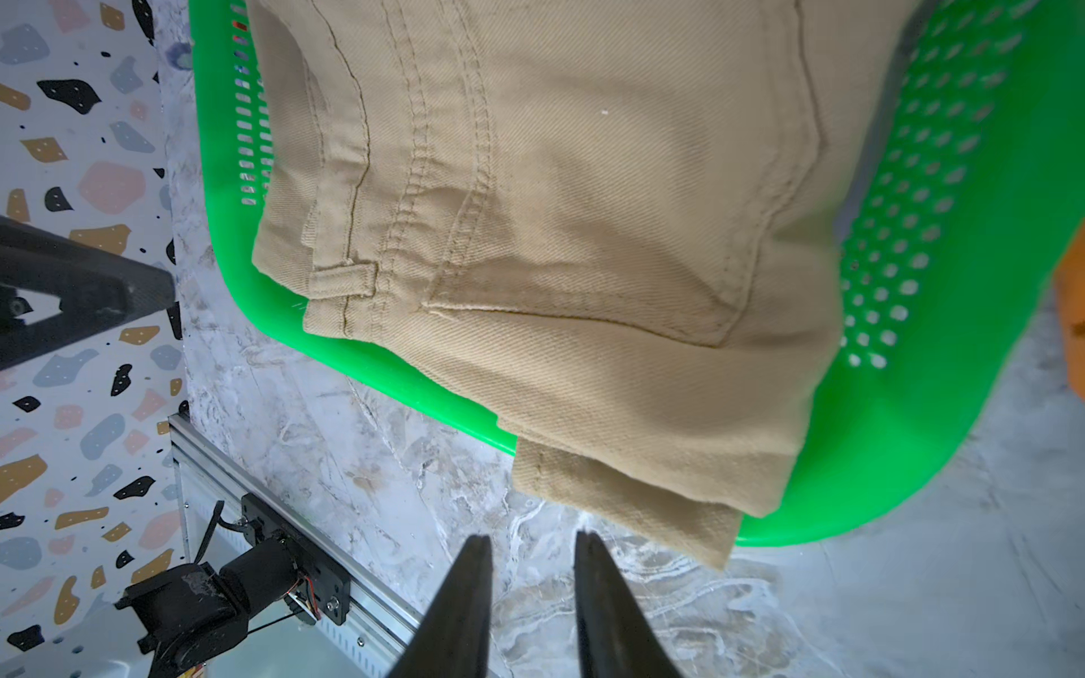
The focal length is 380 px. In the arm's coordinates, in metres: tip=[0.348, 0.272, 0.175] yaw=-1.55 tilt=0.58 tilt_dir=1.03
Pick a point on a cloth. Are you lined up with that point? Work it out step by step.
Cloth: at (555, 217)
Spot straight below the gripper: (603, 467)
Offset right in the picture: about -0.026 m
Offset up in the picture: about 0.084 m
Picture right, in the arm's axes = (cos(yaw), sin(yaw)) = (cos(-1.55), sin(-1.55)) = (0.021, -1.000)
Picture up, in the arm's axes = (-sin(yaw), cos(yaw)) = (1.000, 0.021)
Move = offset right * picture right + offset up * picture up = -0.026 * (0.021, -1.000) + 0.084 * (1.000, 0.021) = (0.083, 0.028) m
New position = tip + move = (0.348, 0.272) + (0.083, 0.028) = (0.431, 0.300) m
Distance to move = sqrt(0.083^2 + 0.028^2) = 0.088 m
Lined up (within 0.02 m)? 0.088 >= 0.02, so no
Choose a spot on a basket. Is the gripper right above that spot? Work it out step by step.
Basket: at (973, 203)
Spot straight below the gripper: (603, 467)
Offset right in the picture: about 0.089 m
Offset up in the picture: about 0.082 m
Picture right, in the arm's axes = (cos(yaw), sin(yaw)) = (cos(-1.55), sin(-1.55)) = (0.021, -1.000)
Picture up, in the arm's axes = (-sin(yaw), cos(yaw)) = (1.000, 0.021)
Move = offset right * picture right + offset up * picture up = 0.089 * (0.021, -1.000) + 0.082 * (1.000, 0.021) = (0.084, -0.087) m
New position = tip + move = (0.348, 0.272) + (0.084, -0.087) = (0.432, 0.185) m
Distance to move = sqrt(0.084^2 + (-0.087)^2) = 0.121 m
Lined up (within 0.02 m)? 0.121 >= 0.02, so no
